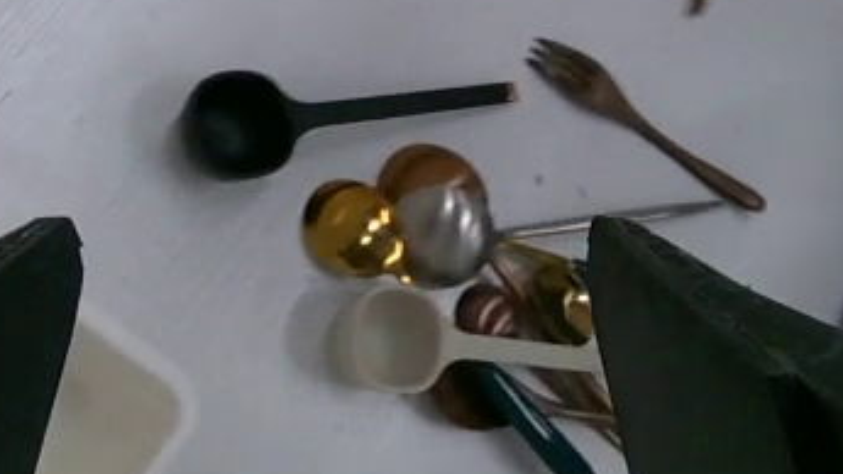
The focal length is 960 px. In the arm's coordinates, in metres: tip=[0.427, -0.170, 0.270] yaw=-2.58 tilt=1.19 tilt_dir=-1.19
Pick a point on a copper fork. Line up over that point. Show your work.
Copper fork: at (570, 72)
Where the gripper would land: (90, 330)
Offset right in the picture ≈ 0.232 m
Offset up in the picture ≈ 0.134 m
Picture right, in the arm's axes = (cos(yaw), sin(yaw)) = (cos(-2.58), sin(-2.58)) = (-0.846, -0.533)
Picture up, in the arm's axes = (-sin(yaw), cos(yaw)) = (0.533, -0.846)
Move = offset right * picture right + offset up * picture up = 0.232 * (-0.846, -0.533) + 0.134 * (0.533, -0.846) = (-0.125, -0.237) m
Goal = tip + move = (0.427, -0.170) + (-0.125, -0.237) = (0.302, -0.407) m
Distance to move = sqrt((-0.125)^2 + (-0.237)^2) = 0.268 m
Lined up to begin with (within 0.02 m)? 0.268 >= 0.02, so no
